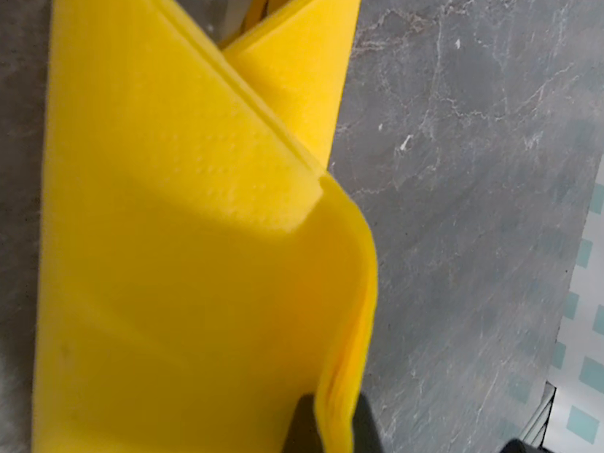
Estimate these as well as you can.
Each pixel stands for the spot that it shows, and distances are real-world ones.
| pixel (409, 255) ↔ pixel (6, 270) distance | 6.2 inches |
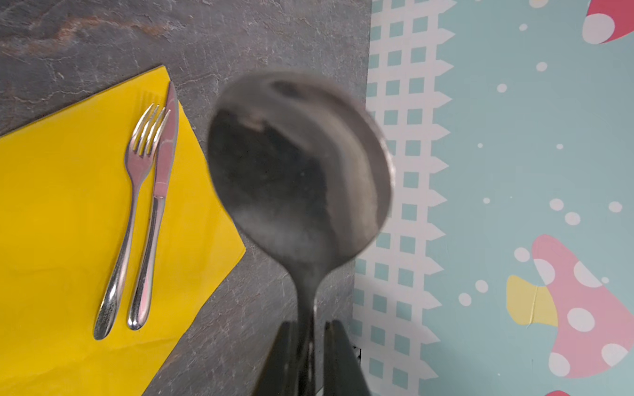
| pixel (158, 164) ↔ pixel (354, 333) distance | 22.6 inches |
